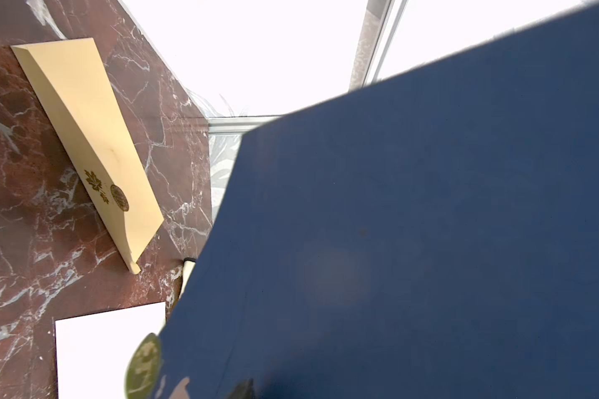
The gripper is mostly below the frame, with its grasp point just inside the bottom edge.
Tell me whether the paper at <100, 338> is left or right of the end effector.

Left.

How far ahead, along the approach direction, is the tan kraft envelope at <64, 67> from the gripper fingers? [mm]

244 mm.

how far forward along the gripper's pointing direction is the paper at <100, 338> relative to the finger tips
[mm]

150 mm.

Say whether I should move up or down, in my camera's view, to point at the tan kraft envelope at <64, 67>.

Up.

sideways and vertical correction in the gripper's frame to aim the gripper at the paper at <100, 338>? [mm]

Left: 248 mm / down: 132 mm.

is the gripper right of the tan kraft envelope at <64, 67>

Yep.

